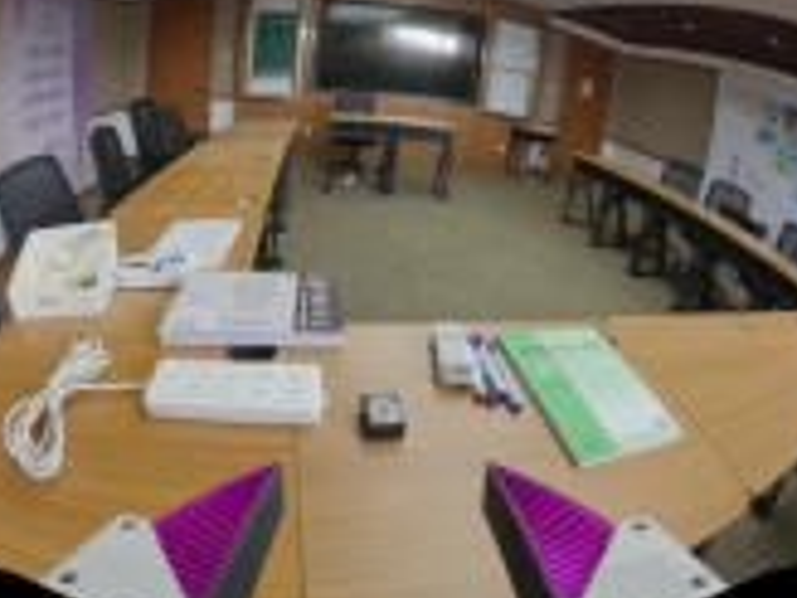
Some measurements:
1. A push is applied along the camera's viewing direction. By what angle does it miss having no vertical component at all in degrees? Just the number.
29
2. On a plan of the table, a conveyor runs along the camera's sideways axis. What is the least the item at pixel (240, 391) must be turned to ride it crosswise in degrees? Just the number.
78
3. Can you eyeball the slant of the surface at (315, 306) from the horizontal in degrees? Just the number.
1
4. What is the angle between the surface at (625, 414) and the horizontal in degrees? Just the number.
2
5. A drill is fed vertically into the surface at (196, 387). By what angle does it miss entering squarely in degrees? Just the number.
0
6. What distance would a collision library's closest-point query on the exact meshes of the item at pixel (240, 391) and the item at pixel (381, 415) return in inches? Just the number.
2
